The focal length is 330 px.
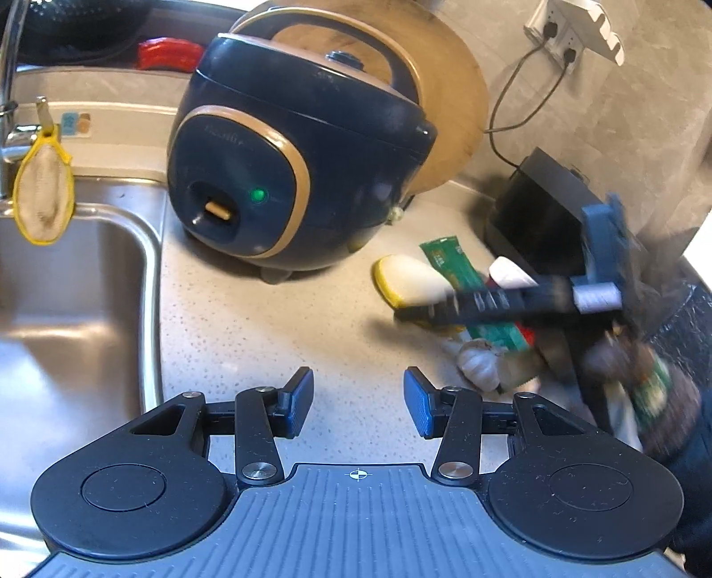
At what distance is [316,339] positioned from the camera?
263 mm

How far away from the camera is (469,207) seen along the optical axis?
2.377 ft

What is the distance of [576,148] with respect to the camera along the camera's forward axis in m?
0.684

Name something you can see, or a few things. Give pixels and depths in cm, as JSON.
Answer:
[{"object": "rice cooker", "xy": [285, 178], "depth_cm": 18.9}, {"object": "tabletop", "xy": [249, 320], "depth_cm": 24.7}, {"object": "garlic bulb", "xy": [479, 364], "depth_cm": 29.8}]

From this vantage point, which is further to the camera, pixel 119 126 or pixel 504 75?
pixel 504 75

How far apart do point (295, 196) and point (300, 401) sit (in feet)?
0.440

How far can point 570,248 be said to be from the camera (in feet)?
1.560

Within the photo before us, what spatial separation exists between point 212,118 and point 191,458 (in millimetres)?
190

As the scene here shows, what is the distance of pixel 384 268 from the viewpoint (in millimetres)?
361

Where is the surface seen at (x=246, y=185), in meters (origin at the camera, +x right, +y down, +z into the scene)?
(-0.069, -0.069, 0.191)

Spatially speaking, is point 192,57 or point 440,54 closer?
point 192,57

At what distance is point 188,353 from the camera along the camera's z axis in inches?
7.91

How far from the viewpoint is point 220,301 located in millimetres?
246

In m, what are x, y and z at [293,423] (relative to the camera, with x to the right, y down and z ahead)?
(-0.020, 0.040, 0.096)

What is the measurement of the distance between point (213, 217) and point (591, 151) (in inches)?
35.34

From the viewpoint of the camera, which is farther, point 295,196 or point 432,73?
point 432,73

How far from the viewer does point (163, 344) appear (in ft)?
0.643

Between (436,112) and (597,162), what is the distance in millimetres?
561
